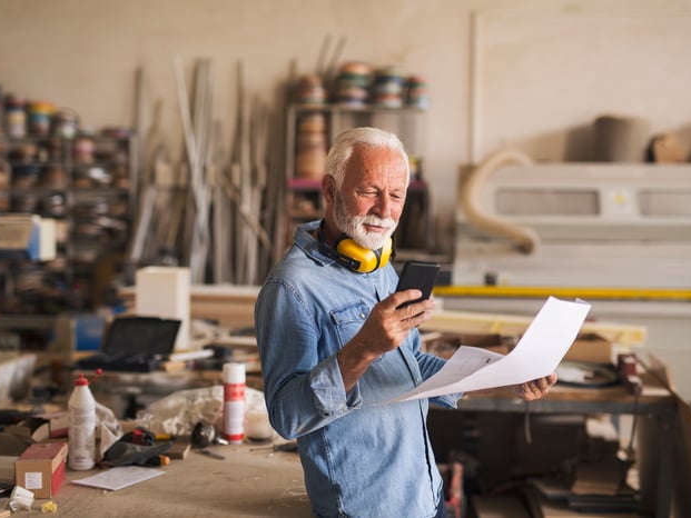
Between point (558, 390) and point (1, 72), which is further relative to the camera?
point (1, 72)

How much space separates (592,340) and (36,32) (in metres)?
6.01

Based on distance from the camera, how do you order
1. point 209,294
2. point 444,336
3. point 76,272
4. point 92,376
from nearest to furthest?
point 92,376, point 444,336, point 209,294, point 76,272

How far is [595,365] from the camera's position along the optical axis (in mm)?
3330

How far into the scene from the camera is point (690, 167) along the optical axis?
615cm

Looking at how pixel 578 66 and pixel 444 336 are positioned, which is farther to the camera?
pixel 578 66

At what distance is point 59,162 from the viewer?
7.08m

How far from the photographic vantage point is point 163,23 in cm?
725

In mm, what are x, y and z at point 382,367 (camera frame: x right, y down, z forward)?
(79, 234, 1736)

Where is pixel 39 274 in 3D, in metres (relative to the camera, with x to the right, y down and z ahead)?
(-2.73, 0.13, 7.17)

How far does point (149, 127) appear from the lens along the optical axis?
7.30 metres

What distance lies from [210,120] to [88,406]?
5.31 meters

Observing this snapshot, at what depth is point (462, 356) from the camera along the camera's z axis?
1635 mm

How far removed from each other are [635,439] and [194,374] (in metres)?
2.10

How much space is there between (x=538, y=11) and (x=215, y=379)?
5082 millimetres

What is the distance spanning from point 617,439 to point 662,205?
305 centimetres

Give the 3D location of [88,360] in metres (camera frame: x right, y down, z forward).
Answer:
(-0.97, 0.39, 3.04)

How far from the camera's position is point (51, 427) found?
7.95 feet

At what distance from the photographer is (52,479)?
1992mm

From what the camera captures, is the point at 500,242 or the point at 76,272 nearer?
the point at 500,242

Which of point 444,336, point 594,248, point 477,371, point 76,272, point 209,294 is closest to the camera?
point 477,371

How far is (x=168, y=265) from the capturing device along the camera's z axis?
6029mm

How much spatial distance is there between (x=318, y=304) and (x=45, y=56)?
21.6ft
